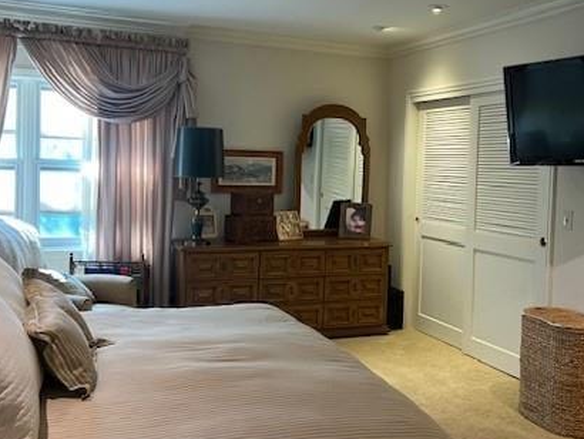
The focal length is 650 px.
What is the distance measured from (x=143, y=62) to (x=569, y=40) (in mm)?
3067

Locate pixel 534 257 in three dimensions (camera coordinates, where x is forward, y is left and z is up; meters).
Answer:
(4.18, -1.60, -0.25)

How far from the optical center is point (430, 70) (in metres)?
5.24

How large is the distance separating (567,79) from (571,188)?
70cm

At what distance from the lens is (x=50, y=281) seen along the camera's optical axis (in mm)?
3289

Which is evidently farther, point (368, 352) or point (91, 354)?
point (368, 352)

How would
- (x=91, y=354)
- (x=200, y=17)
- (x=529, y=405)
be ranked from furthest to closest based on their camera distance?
1. (x=200, y=17)
2. (x=529, y=405)
3. (x=91, y=354)

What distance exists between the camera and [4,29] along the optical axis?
4590mm

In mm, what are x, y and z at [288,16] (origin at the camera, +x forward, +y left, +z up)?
(4662, 25, 1484)

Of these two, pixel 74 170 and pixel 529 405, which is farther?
pixel 74 170

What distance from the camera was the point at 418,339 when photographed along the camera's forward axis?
5373mm

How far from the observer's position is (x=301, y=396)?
204 cm

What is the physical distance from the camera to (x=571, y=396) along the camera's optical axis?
344cm

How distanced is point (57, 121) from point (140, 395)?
350cm

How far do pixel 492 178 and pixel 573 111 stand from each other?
3.72 feet

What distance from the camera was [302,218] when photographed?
18.4 feet

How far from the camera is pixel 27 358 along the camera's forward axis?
6.32 ft

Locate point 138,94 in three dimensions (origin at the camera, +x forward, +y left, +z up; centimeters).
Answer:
(493, 115, 95)

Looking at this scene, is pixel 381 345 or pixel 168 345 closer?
pixel 168 345

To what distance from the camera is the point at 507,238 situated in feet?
14.6

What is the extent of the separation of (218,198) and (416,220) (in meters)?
1.73

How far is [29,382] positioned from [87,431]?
21 centimetres

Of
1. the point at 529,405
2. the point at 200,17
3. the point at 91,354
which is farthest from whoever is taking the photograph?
the point at 200,17
